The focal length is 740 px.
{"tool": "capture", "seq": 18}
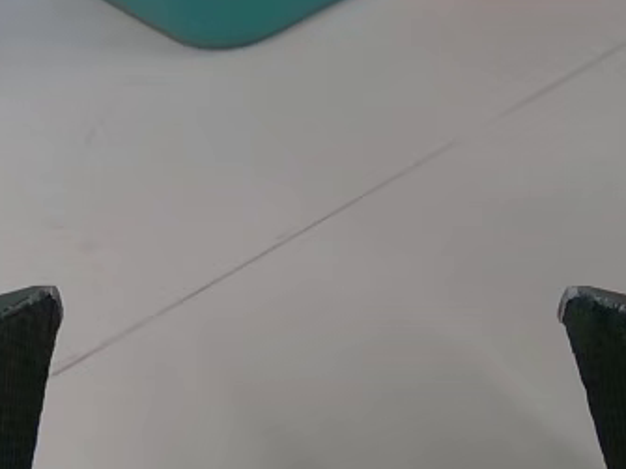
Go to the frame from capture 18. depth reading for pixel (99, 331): 26 cm.
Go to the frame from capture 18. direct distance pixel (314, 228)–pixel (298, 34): 15 cm.
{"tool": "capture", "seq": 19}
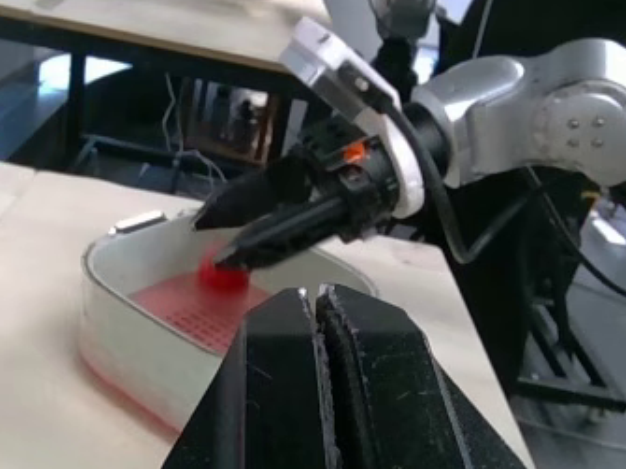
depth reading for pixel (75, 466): 36 cm.
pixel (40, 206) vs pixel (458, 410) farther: Pixel (40, 206).
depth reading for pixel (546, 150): 39 cm.
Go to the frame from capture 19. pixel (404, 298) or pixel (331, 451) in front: Pixel (331, 451).
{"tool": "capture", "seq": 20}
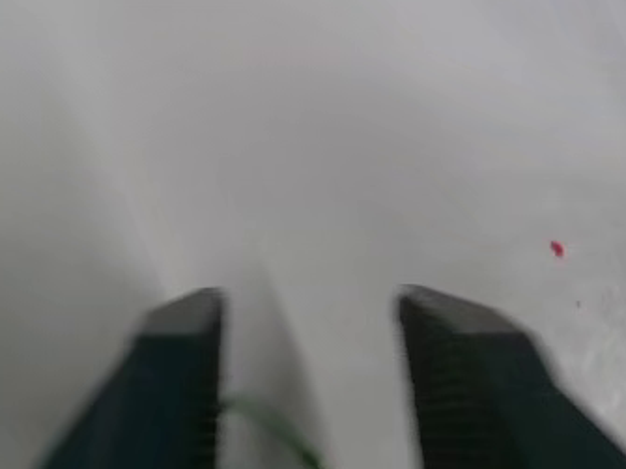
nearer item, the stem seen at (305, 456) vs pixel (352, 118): The stem seen at (305, 456).
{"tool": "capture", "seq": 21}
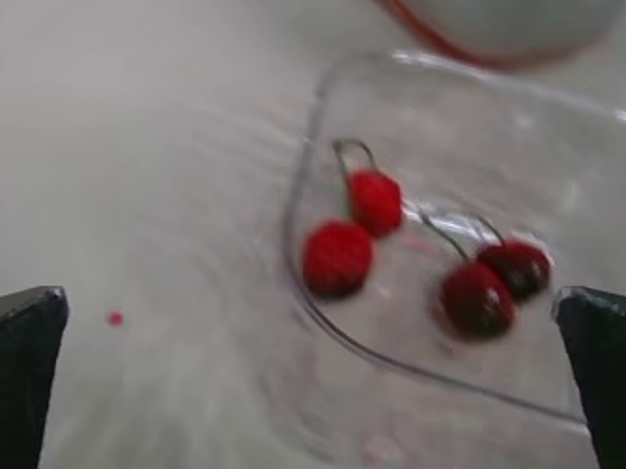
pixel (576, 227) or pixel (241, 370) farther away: Pixel (576, 227).
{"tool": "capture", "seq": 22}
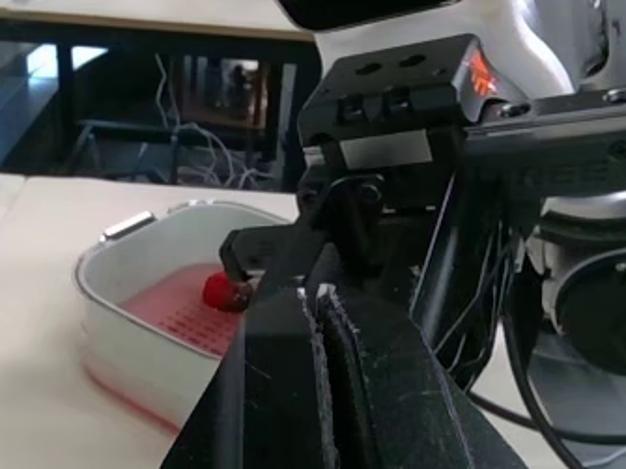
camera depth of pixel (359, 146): 16 cm.
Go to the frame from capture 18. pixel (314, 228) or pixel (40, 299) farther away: Pixel (314, 228).
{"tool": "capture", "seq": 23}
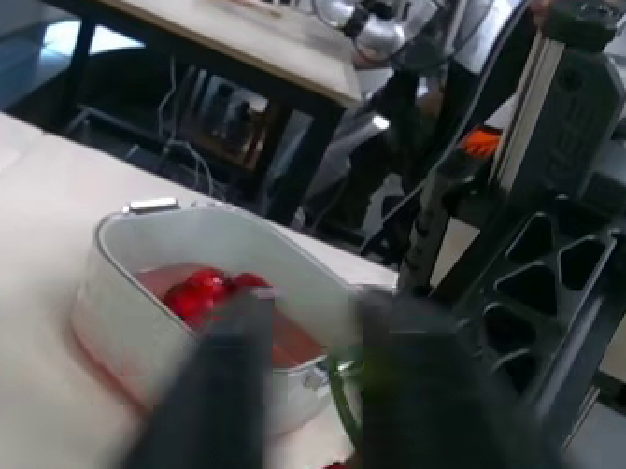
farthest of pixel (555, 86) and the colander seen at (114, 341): The colander seen at (114, 341).
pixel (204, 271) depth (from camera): 47 cm.
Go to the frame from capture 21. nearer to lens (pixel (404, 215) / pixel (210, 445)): Pixel (210, 445).
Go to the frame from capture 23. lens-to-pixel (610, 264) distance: 13 cm.
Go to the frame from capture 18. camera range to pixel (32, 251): 29 cm.
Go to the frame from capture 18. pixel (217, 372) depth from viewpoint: 24 cm.
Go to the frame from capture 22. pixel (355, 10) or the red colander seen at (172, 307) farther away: The red colander seen at (172, 307).
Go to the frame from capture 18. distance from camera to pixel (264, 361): 25 cm.
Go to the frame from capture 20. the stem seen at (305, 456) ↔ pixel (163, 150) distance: 6 cm.
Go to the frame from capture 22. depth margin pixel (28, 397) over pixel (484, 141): 26 cm.
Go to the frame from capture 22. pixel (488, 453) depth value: 7 cm.
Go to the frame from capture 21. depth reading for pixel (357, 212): 32 cm.
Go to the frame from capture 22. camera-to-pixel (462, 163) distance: 15 cm.
